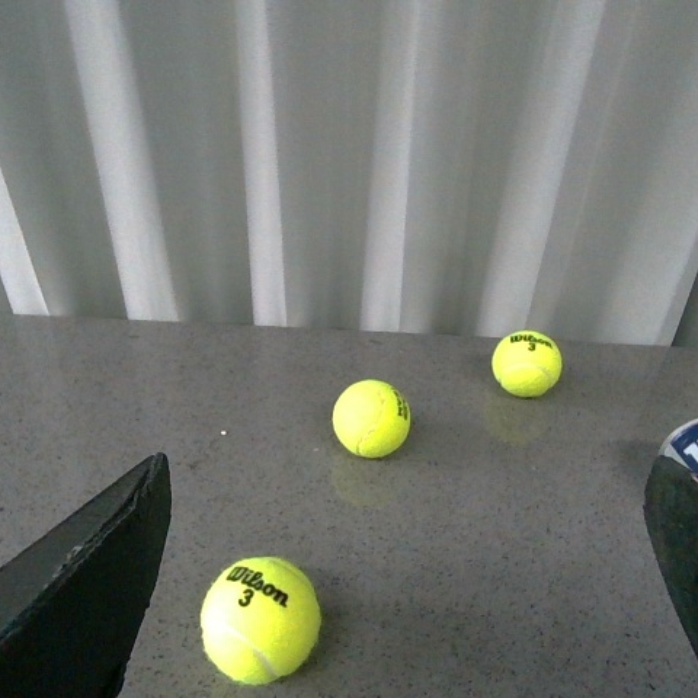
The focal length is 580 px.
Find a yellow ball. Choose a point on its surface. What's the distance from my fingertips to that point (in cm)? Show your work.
Where the fingertips would meet: pixel (400, 479), depth ≈ 10.2 cm
Yellow ball: pixel (261, 614), depth ≈ 31.2 cm
Ahead = object depth − fingertip depth = 31.2 − 10.2 = 21.0 cm
Right of the fingertips ≈ -5.7 cm
Down from the fingertips ≈ 11.7 cm
Total distance = √(ahead² + right² + down²) = √(21.0² + (-5.7)² + 11.7²) = 24.7 cm
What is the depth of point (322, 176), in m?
0.63
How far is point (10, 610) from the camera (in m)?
0.06
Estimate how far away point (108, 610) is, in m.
0.08
